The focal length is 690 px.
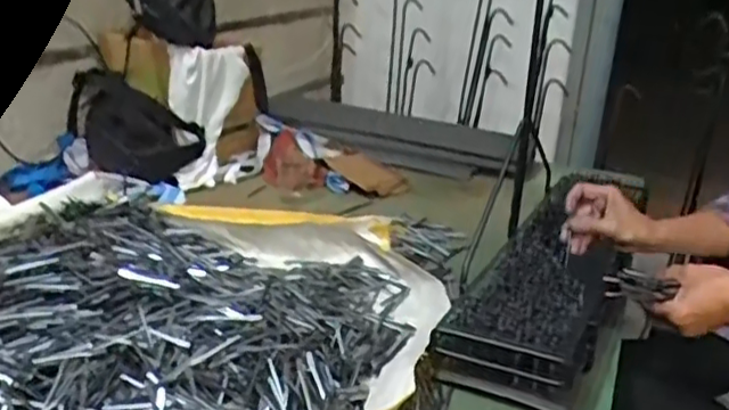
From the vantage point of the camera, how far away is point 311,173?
1.368m

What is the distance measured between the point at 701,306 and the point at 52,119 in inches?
46.58

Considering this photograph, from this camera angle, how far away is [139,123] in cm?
134.2

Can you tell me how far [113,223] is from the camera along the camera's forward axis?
91.4 cm

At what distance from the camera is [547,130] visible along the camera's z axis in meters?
2.450

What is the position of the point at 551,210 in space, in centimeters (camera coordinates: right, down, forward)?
(30.4, 0.8, 111.7)

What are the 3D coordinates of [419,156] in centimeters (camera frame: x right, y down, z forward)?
(12.0, -10.5, 150.1)

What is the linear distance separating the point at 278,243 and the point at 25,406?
1.491ft

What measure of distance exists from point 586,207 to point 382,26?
1467 mm

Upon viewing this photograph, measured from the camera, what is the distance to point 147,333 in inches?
28.32

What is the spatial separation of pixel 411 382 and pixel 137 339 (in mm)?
288

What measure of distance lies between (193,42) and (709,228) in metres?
0.974

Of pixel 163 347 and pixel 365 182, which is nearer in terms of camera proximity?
pixel 163 347

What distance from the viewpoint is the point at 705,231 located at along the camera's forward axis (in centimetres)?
92.8

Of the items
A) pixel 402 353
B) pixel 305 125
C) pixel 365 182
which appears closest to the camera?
pixel 402 353

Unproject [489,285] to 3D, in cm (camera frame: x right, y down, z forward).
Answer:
(15.0, 9.7, 83.0)

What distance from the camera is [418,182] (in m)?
1.438

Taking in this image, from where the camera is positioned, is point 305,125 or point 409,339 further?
point 305,125

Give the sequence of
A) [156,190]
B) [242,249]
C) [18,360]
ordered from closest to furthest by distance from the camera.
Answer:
[18,360], [242,249], [156,190]

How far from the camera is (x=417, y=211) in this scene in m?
1.369

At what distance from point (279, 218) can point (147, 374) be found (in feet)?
1.299

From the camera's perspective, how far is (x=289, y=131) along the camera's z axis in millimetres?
1467

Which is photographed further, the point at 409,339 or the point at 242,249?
the point at 242,249
